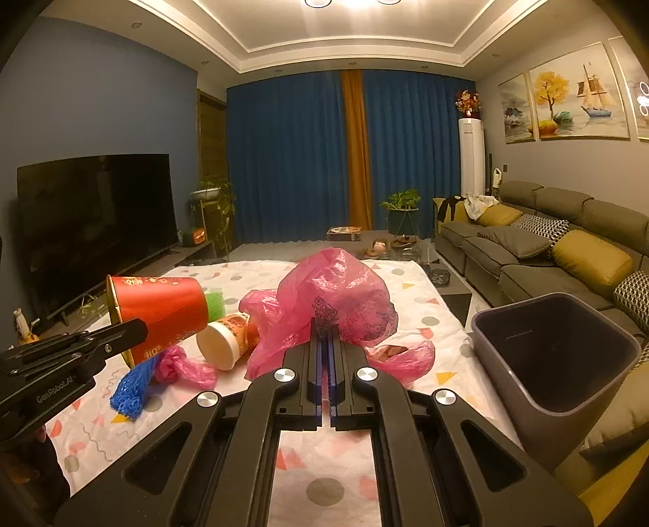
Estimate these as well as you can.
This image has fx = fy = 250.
**Which of pixel (396, 228) and pixel (249, 209) is at the greater distance from the camera?**
Pixel (249, 209).

**Estimate the distance between the camera and pixel (428, 145). Use feet.**
9.2 feet.

**Please report the distance between the lens and pixel (409, 305). Use feet.**
1.4 feet.

**Give me the depth of pixel (207, 170). Use feet.**
8.5 feet.

**What's the z-distance of pixel (402, 177) from the camera in feet?**
9.8 feet.

**Is pixel (451, 178) nearer than 19 feet to the camera or not? (yes/no)**
Yes.

